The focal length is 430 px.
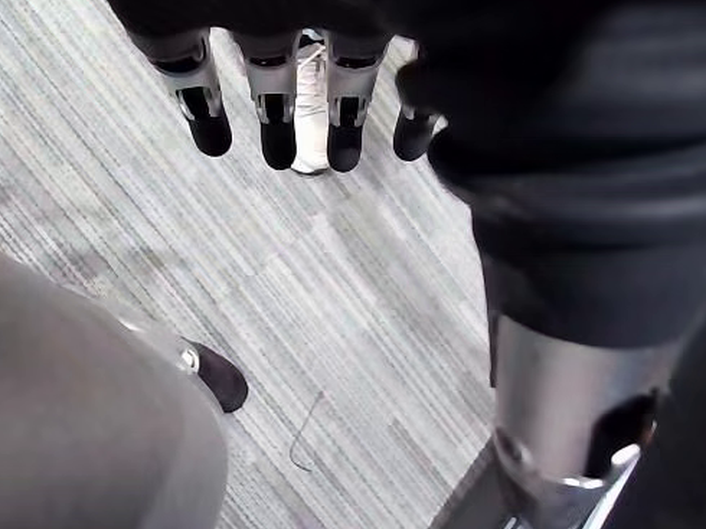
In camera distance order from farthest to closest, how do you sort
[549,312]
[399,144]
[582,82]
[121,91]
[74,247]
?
[121,91], [74,247], [399,144], [549,312], [582,82]

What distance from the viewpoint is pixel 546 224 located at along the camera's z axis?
6.4 cm

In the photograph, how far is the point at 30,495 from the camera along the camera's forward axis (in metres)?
0.105

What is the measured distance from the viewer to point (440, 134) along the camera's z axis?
0.074m

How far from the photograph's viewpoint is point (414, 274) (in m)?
0.748

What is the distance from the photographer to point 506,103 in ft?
0.190

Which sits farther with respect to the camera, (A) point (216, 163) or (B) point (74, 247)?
(A) point (216, 163)

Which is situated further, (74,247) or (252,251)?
(252,251)

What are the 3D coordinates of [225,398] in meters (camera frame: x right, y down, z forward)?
(-0.155, 0.163, 0.527)

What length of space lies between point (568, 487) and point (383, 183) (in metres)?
0.694

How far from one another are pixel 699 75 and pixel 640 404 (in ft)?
0.184

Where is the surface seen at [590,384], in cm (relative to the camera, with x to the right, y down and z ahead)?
(4.1, 2.1, 7.8)

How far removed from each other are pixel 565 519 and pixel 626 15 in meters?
0.100

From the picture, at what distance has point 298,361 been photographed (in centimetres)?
62.6

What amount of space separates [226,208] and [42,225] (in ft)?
0.745

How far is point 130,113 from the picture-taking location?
23.25 inches

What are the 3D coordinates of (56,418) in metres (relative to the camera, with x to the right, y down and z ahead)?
(-0.082, 0.043, 0.118)

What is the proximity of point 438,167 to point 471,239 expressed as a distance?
778 mm

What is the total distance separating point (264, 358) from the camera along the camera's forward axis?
60.5cm

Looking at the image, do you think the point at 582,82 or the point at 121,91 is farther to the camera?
the point at 121,91

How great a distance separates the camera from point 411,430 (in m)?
0.680

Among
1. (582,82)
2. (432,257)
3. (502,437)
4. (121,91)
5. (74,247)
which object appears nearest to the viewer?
(582,82)

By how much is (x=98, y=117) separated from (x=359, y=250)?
41.5cm
